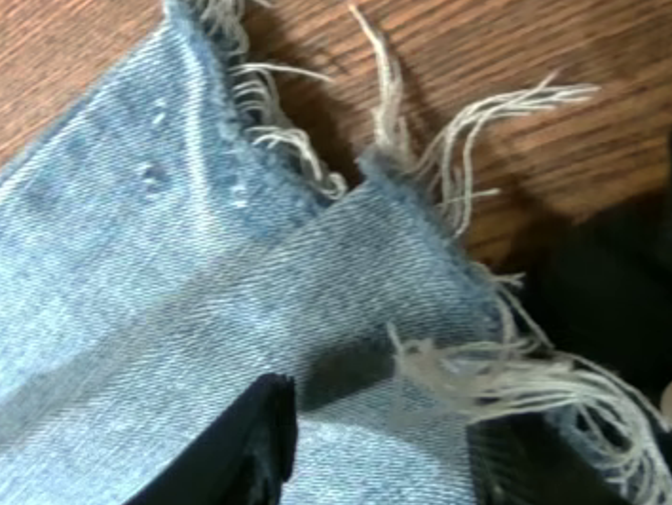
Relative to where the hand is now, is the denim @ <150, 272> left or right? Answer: Left, I think.
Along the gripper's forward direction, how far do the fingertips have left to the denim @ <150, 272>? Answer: Around 2.3 cm forward.
